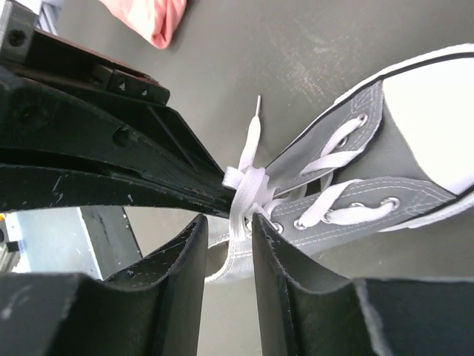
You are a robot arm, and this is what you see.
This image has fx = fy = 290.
Q: lateral offset of the shoe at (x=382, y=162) from the end effector's fingertips. [m]
0.081m right
Can you tell me the distance from the gripper's fingers to the pink cloth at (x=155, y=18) (m)?
0.257m
Is the gripper going to be short of the shoe even after moving 0.01m in the direction it points?
yes
